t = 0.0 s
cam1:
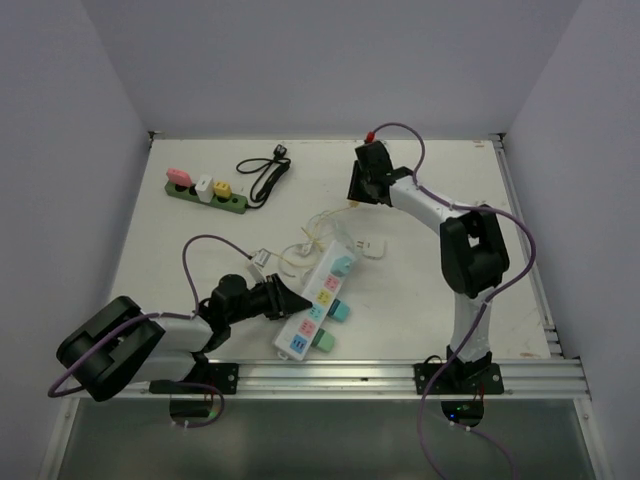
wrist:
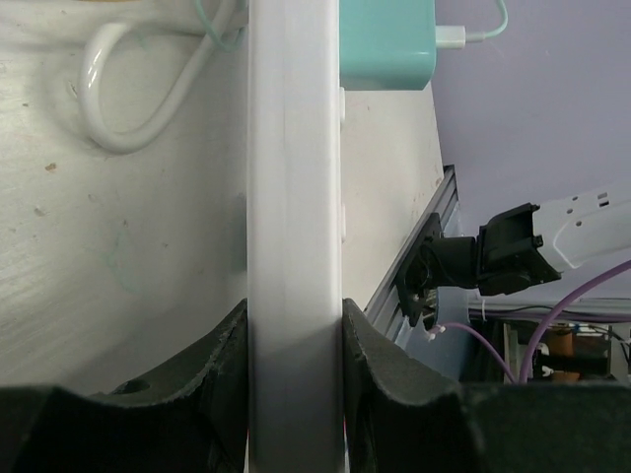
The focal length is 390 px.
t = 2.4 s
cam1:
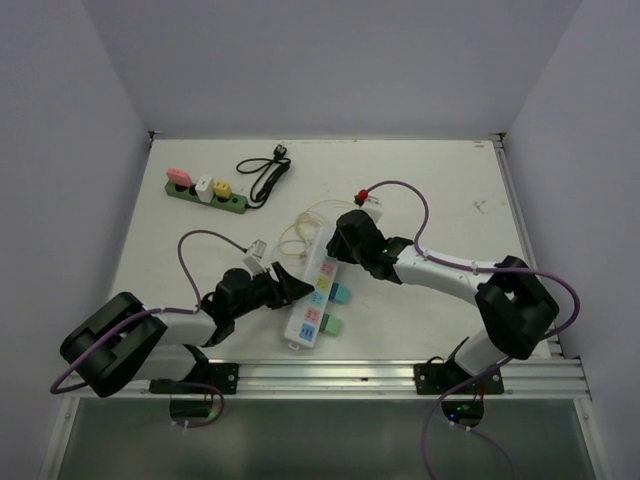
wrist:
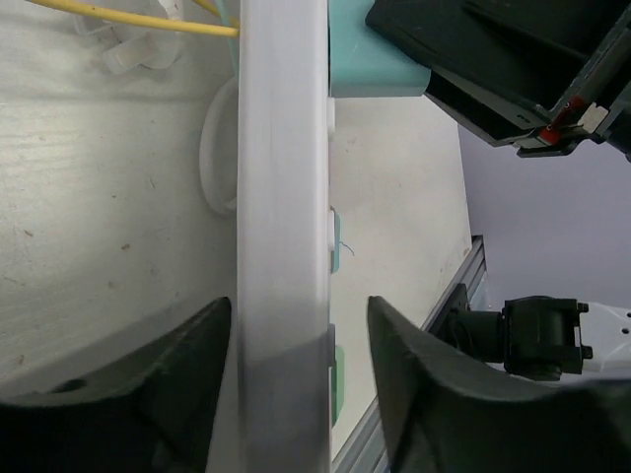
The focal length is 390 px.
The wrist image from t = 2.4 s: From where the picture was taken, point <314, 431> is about one hundred twenty-two millimetres away.
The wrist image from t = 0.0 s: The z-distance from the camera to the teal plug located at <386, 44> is one hundred fifty-nine millimetres.
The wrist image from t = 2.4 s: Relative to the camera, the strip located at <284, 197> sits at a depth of one hundred twenty-six millimetres.
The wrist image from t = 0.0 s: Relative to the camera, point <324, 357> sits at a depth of one hundred sixteen millimetres.
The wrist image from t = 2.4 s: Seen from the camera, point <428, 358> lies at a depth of eighty-six millimetres.
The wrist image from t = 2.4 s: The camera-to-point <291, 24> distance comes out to one hundred twenty-nine millimetres.
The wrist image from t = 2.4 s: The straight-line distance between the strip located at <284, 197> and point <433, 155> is four hundred thirty-nine millimetres.
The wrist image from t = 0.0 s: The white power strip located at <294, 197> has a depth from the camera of one hundred eighteen millimetres.
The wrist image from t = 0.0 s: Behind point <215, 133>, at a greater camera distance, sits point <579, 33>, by three hundred seventy-three millimetres.
